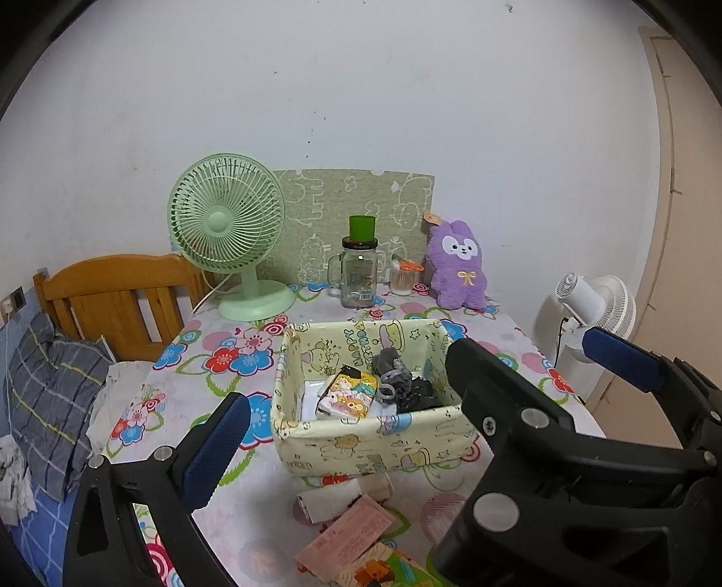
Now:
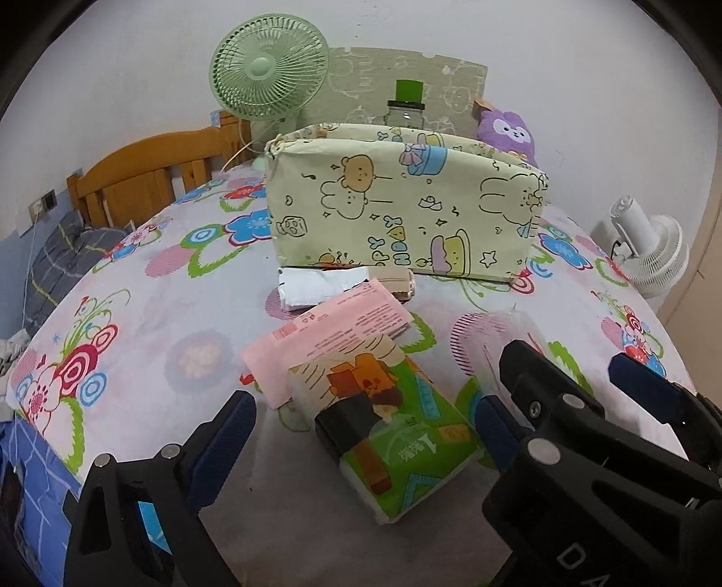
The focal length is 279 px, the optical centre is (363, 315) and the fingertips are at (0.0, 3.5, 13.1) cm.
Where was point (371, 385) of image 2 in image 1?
[377, 575]
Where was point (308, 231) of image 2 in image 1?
[313, 467]
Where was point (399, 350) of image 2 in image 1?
[388, 548]
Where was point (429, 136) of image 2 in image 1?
[389, 327]
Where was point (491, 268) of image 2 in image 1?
[445, 457]
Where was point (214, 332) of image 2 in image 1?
[264, 541]
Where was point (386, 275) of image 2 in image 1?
[372, 488]
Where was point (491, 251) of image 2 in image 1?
[444, 450]
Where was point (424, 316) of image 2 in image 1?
[401, 509]
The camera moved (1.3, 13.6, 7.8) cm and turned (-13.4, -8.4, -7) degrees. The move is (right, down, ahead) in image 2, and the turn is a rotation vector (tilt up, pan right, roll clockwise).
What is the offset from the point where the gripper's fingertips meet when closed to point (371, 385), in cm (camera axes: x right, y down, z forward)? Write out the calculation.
In image 1: (377, 575)
Lens distortion: too large to triangulate
Depth by eye ≈ 11.1 cm
Right of the camera = (x − centre x) × depth / focal length = (371 − 363) × 11.1 / 279 = 0.3 cm
Down from the camera = (y − centre y) × depth / focal length = (385 − 315) × 11.1 / 279 = 2.8 cm
From the fingertips = (right, down, depth) − fingertips = (0.3, 2.8, 11.1) − (0.0, 3.5, 13.1) = (0.3, -0.7, -2.0) cm
Between the fingers? maybe
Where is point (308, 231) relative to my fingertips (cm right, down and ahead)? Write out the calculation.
In image 1: (313, 467)
Lens distortion: too large to triangulate
Depth by eye ≈ 18.1 cm
Right of the camera ≈ -3.8 cm
Down from the camera ≈ -5.7 cm
From the fingertips = (right, down, depth) − fingertips = (-3.8, -5.7, 18.1) − (0.0, 3.5, 13.1) = (-3.8, -9.2, 5.0) cm
Between the fingers? no
